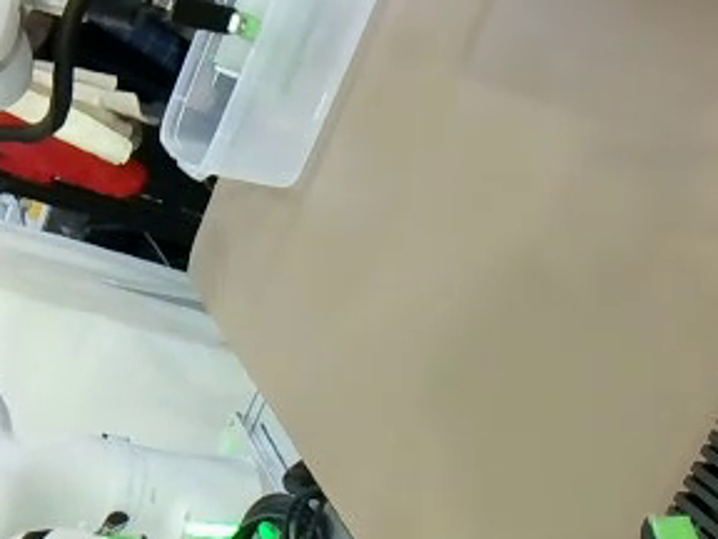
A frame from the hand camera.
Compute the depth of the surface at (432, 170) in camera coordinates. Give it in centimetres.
67.0 centimetres
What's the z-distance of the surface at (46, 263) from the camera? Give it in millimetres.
2170 millimetres
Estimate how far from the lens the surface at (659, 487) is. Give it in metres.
0.410 metres
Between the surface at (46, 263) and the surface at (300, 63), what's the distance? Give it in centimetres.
155.6 centimetres
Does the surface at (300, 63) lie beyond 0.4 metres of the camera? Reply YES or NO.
YES
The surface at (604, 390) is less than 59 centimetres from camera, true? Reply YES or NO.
YES
